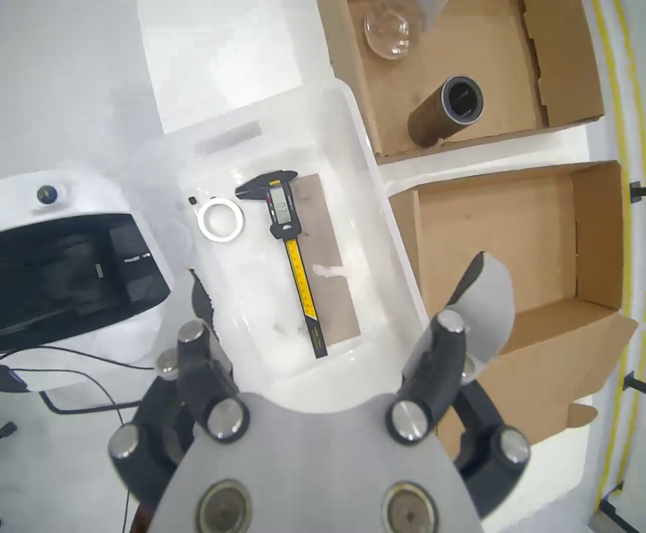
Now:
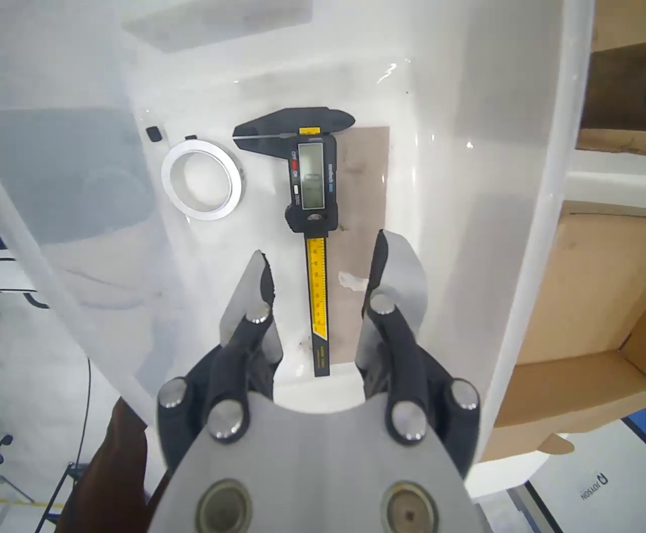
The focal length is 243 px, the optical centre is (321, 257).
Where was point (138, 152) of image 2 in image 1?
[183, 212]
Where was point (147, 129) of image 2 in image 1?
[189, 198]
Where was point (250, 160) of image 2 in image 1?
[247, 204]
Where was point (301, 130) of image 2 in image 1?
[270, 183]
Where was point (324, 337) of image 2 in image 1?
[314, 317]
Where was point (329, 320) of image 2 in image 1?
[315, 303]
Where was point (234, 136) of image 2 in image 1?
[236, 193]
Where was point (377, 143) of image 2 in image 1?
[314, 183]
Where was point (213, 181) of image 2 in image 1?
[226, 220]
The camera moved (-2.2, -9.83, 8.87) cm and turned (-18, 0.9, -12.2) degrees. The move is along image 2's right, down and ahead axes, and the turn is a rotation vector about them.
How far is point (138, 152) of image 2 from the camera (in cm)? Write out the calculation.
In image 1: (183, 212)
Lens distortion: too large to triangulate
Estimated depth ≈ 14.6 cm
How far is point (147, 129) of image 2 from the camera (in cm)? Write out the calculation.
In image 1: (189, 198)
Lens distortion: too large to triangulate
Estimated depth ≈ 13.8 cm
